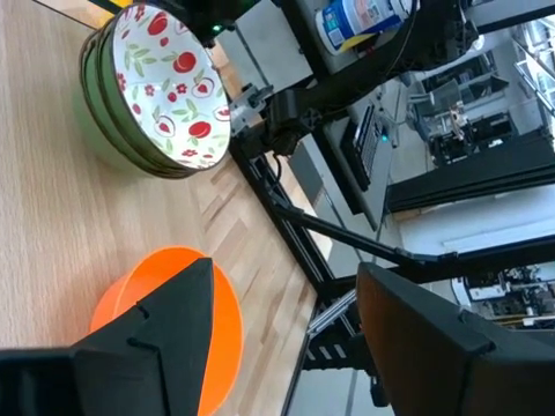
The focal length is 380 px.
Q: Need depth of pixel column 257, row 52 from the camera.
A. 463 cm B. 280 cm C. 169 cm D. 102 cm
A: B
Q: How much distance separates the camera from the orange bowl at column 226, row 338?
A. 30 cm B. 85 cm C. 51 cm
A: A
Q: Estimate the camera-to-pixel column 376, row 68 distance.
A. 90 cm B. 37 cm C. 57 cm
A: C
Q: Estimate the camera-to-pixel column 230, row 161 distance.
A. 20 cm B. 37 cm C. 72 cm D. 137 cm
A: C
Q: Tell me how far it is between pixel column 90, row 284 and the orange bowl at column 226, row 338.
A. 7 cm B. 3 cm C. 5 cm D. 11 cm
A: D
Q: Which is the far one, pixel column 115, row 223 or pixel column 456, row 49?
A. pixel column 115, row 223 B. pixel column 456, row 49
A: B
